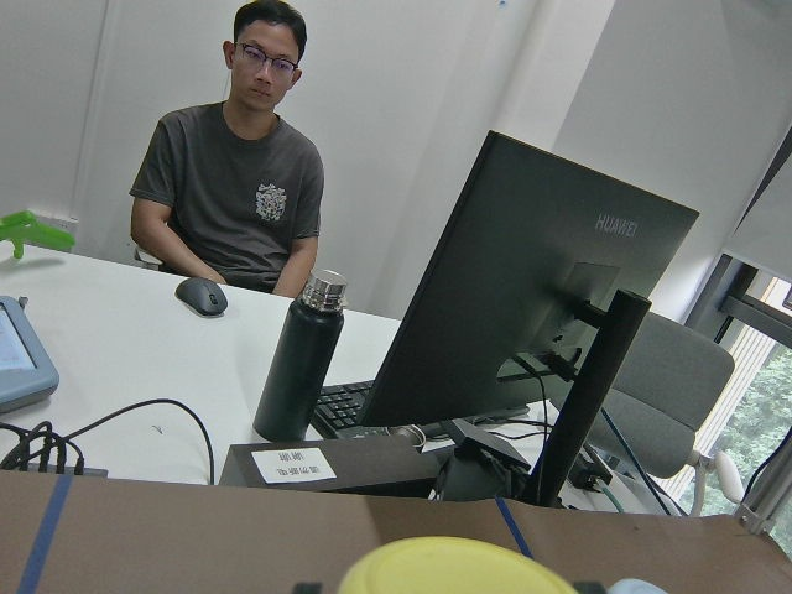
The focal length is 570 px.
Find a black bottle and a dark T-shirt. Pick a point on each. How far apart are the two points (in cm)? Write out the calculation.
Black bottle: at (298, 365), depth ≈ 69.3 cm
Dark T-shirt: at (235, 199), depth ≈ 151.6 cm
Gap in the image plane ≈ 45.8 cm
Depth gap = 151.6 - 69.3 = 82.3 cm
Total distance = √(gap in the image plane² + depth gap²) = √(45.8² + 82.3²) = 94.2 cm
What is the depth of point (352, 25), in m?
2.15
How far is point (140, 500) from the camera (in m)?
0.44
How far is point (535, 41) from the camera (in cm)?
200.4
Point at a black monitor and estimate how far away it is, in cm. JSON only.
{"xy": [520, 298], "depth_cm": 62.0}
